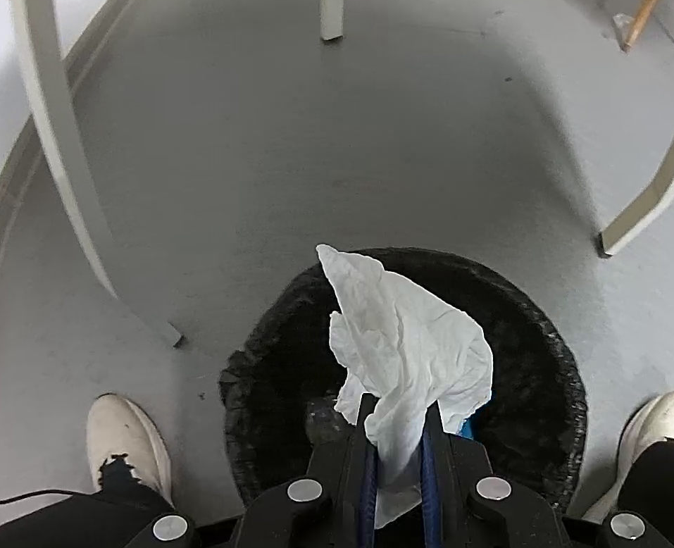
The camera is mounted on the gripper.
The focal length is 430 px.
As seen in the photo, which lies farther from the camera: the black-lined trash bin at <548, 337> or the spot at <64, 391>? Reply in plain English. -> In this photo, of the black-lined trash bin at <548, 337> and the spot at <64, 391>, the more distant one is the spot at <64, 391>.
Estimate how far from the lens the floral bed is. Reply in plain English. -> The camera can't see the floral bed from here.
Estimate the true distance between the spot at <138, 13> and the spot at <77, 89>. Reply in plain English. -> Measured in 3D, the distance from the spot at <138, 13> to the spot at <77, 89> is 11.9 in.
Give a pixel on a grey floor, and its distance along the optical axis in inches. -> <329, 139>, 27.4 in
